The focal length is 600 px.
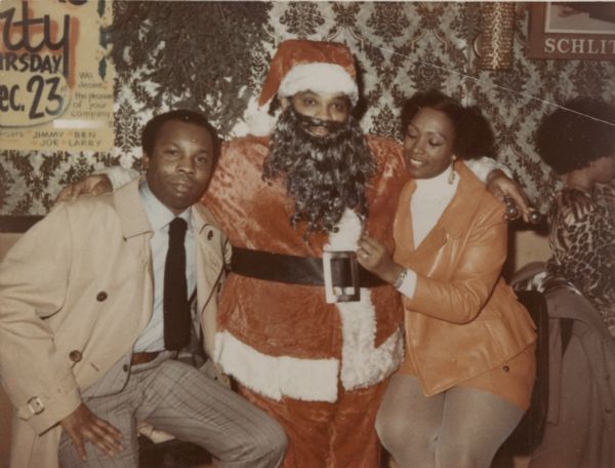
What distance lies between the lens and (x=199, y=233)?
2146 mm

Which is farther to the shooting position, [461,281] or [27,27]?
[27,27]

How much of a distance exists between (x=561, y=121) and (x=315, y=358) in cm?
213

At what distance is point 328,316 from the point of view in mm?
2104

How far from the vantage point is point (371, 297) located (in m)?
2.15

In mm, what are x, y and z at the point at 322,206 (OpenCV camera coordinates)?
(52, -95, 2125)

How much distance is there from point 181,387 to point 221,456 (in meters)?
0.27

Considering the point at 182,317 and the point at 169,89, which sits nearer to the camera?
the point at 182,317

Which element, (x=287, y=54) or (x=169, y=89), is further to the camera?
(x=169, y=89)

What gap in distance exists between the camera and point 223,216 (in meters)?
2.22

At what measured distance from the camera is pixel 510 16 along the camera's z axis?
2.79 m

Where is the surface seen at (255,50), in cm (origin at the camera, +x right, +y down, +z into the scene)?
(-26, -93, 306)

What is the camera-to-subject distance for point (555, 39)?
315 centimetres

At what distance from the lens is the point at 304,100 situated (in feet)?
7.10

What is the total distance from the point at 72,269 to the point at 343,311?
90cm

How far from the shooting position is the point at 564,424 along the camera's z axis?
2.90m

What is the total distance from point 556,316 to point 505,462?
766 mm

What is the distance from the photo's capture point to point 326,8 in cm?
309

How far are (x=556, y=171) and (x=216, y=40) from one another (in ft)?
6.31

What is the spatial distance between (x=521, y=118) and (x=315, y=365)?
1.96 m

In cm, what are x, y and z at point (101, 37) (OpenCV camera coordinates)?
(-100, -95, 293)
